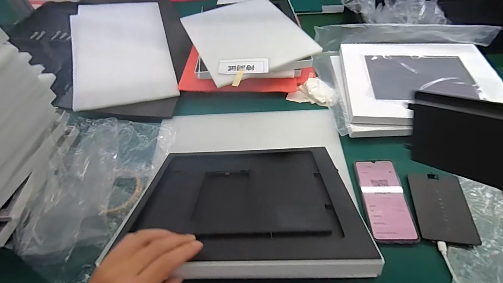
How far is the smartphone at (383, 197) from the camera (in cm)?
44.5
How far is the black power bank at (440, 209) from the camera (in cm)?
42.9
